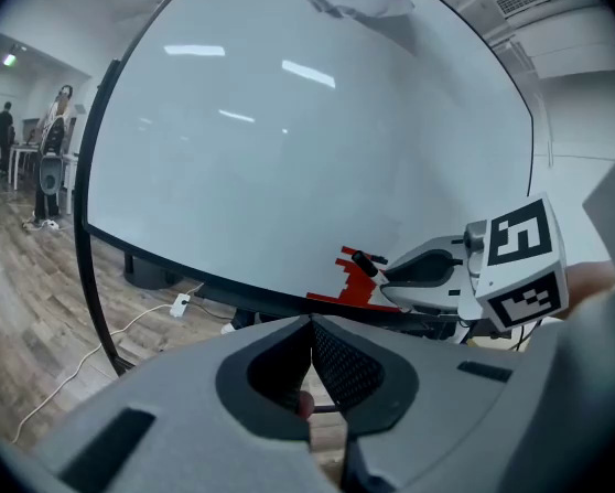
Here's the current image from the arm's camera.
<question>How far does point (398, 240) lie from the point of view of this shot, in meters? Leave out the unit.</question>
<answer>0.264</answer>
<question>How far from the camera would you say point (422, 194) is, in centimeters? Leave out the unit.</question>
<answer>24.4</answer>
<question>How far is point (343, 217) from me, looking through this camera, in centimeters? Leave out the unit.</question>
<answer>23.6</answer>
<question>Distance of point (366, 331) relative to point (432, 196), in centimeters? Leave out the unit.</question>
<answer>28.3</answer>
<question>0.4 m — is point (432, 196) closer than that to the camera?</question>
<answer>yes</answer>
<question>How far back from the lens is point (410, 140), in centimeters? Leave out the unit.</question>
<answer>21.1</answer>
